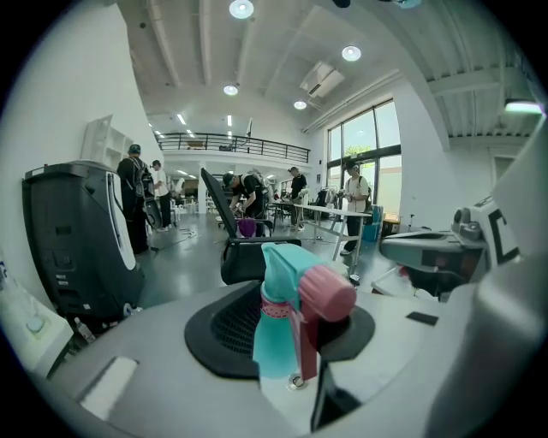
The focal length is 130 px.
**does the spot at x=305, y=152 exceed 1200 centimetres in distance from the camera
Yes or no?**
No.

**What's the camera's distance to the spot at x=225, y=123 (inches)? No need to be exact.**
213 inches.

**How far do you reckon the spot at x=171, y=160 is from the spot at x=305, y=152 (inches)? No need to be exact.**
258 inches.

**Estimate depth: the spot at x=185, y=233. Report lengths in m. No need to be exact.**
2.55 metres.

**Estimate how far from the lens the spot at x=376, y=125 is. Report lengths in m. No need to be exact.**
3.23 metres.

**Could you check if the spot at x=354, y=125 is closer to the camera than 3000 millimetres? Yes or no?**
No.

